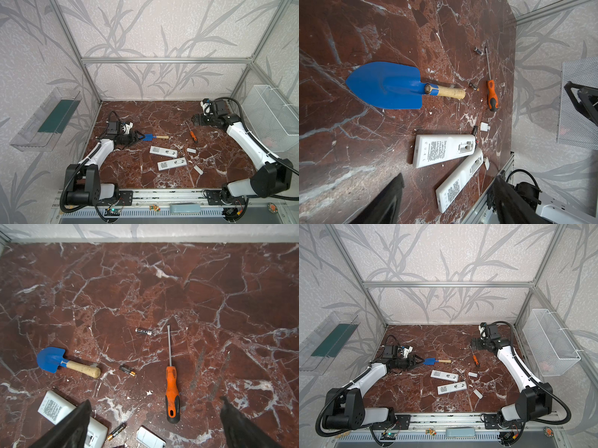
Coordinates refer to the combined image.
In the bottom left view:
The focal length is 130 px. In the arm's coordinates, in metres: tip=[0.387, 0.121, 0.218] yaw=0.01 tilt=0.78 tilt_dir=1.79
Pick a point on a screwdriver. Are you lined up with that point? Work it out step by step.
Screwdriver: at (171, 392)
Going straight down, the gripper lands at: (170, 386)
Offset right in the picture ≈ 0.002 m
Offset up in the picture ≈ -0.010 m
Picture right, in the arm's axes = (cos(yaw), sin(yaw)) = (cos(0.01), sin(0.01)) = (1.000, 0.010)
Picture up, in the arm's axes = (-sin(yaw), cos(yaw)) = (-0.010, 1.000)
Move = offset right × picture right + offset up × picture up = 0.002 × (1.000, 0.010) + (-0.010) × (-0.010, 1.000) = (0.002, -0.010) m
Target = tip + move = (0.387, 0.121) + (0.002, -0.010) = (0.389, 0.111) m
Length of the move = √(0.002² + (-0.010)²) = 0.010 m
Lined up (within 0.02 m)? 0.010 < 0.02, so yes
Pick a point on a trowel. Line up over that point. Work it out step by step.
Trowel: at (68, 363)
Going straight down, the gripper lands at: (170, 386)
Offset right in the picture ≈ -0.255 m
Offset up in the picture ≈ 0.052 m
Picture right, in the arm's axes = (cos(yaw), sin(yaw)) = (cos(0.01), sin(0.01)) = (1.000, 0.010)
Picture up, in the arm's axes = (-sin(yaw), cos(yaw)) = (-0.010, 1.000)
Move = offset right × picture right + offset up × picture up = -0.255 × (1.000, 0.010) + 0.052 × (-0.010, 1.000) = (-0.256, 0.049) m
Target = tip + move = (0.387, 0.121) + (-0.256, 0.049) = (0.131, 0.170) m
Length of the move = √((-0.256)² + 0.049²) = 0.261 m
Lined up already (within 0.02 m)? 0.261 ≥ 0.02, so no
